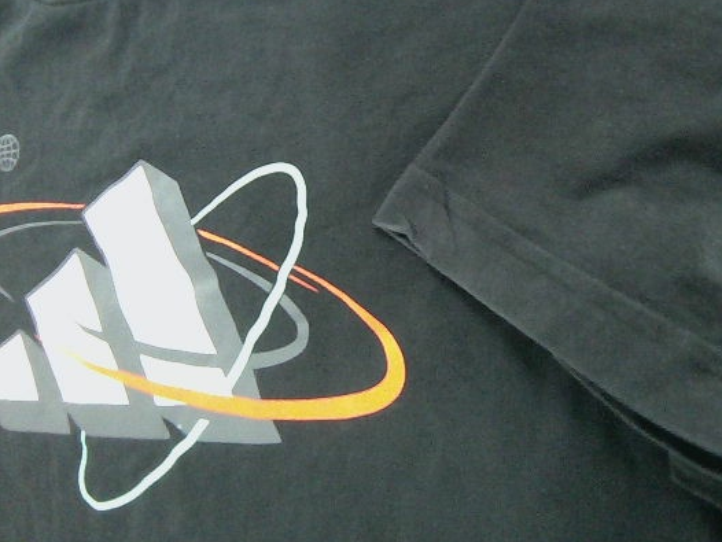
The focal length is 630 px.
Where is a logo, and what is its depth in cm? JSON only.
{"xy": [136, 349], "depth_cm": 26.2}
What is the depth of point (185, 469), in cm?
24.8
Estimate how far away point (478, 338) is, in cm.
21.0
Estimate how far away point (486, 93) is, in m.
0.21
